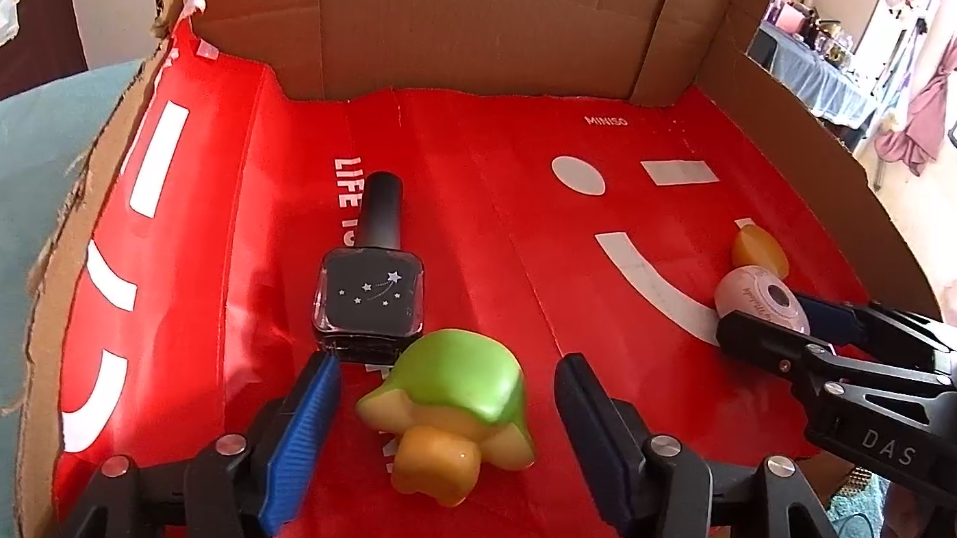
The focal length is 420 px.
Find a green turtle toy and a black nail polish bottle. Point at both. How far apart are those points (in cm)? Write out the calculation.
Green turtle toy: at (450, 395), depth: about 9.5 cm
Black nail polish bottle: at (367, 311), depth: about 12.4 cm
Gap in the image plane: about 2.9 cm
Depth gap = 12.4 - 9.5 = 2.9 cm
Distance = sqrt(gap in the image plane^2 + depth gap^2) = sqrt(2.9^2 + 2.9^2) = 4.1 cm
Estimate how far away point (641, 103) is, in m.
0.279
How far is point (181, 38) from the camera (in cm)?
14.7
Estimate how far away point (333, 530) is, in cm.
9.7
